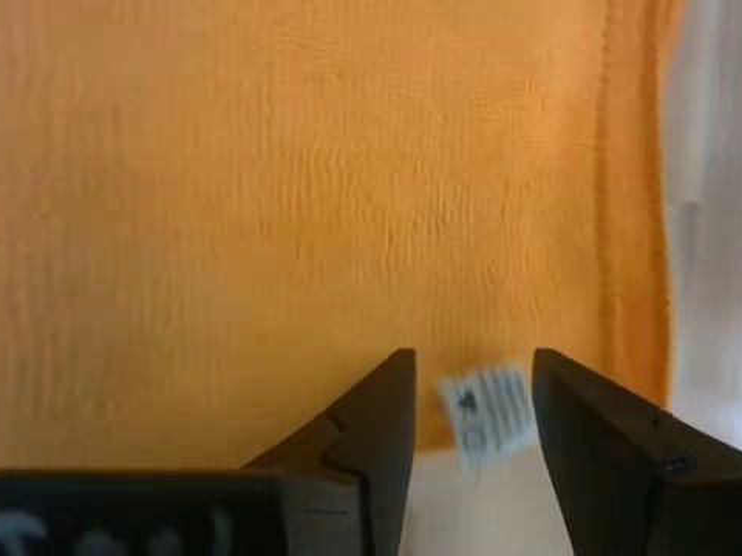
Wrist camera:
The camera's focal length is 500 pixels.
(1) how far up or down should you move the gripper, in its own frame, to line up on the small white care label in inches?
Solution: 0.5 inches down
